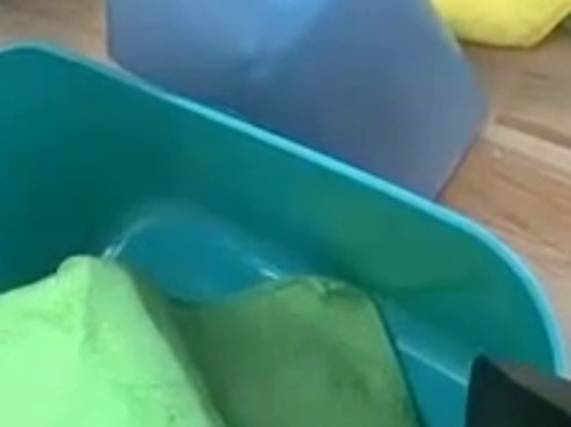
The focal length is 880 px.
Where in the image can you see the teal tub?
(488, 328)

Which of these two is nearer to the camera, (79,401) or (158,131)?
(79,401)

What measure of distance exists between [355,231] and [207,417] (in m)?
0.081

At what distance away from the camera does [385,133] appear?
0.322 metres

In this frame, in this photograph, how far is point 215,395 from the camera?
1.058 feet

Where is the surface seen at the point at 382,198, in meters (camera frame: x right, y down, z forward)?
(0.025, -0.004, 0.246)

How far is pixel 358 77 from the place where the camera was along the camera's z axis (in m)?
0.298

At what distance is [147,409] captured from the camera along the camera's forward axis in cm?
28.1

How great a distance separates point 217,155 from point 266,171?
1.04 inches

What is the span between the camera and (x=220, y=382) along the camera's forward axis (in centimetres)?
32.9

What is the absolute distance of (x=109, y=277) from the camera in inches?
11.54

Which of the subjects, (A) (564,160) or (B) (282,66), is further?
(A) (564,160)

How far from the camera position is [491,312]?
272 millimetres

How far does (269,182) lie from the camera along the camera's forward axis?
304mm

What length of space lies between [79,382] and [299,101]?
114 mm

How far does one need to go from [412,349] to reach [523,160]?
0.086 m

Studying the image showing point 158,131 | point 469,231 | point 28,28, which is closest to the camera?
point 469,231

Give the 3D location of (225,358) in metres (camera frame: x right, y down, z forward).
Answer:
(-0.024, 0.056, 0.340)
